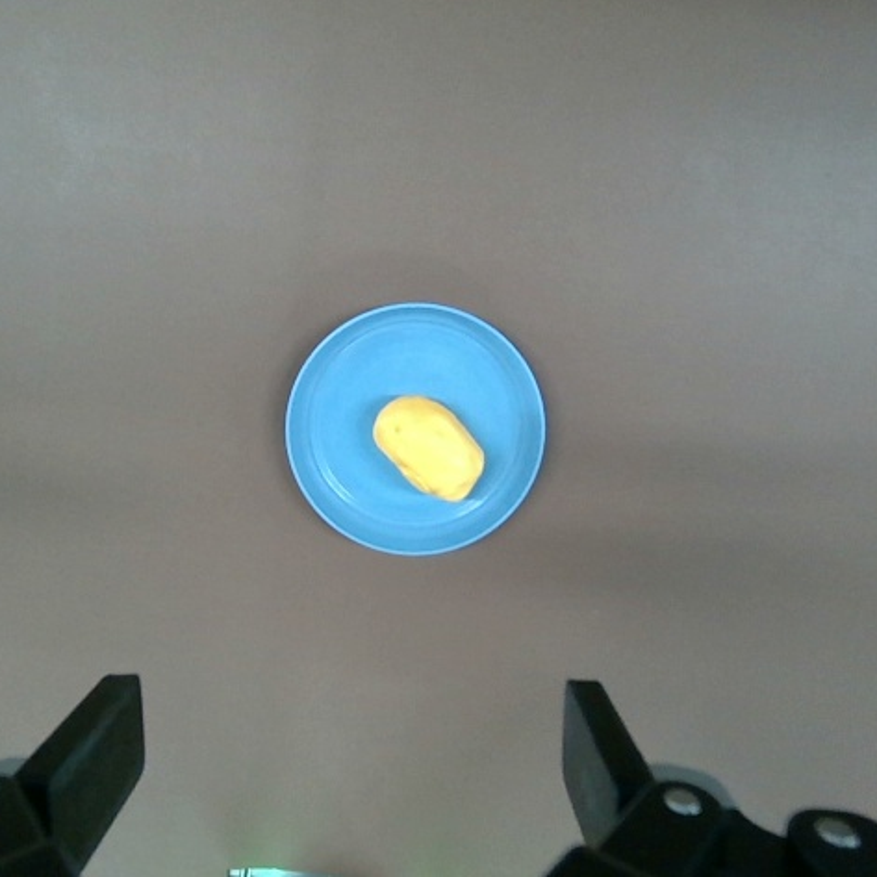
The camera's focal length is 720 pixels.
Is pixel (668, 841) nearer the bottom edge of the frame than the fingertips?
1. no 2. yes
2.
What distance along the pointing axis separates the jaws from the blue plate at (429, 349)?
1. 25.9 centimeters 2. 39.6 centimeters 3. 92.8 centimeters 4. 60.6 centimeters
2.
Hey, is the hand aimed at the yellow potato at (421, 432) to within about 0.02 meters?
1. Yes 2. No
2.
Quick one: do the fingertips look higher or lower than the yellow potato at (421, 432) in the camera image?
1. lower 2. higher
1.
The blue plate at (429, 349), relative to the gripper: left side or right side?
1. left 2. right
2.
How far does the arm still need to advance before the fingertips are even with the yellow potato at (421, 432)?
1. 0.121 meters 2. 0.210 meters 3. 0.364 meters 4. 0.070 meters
3.
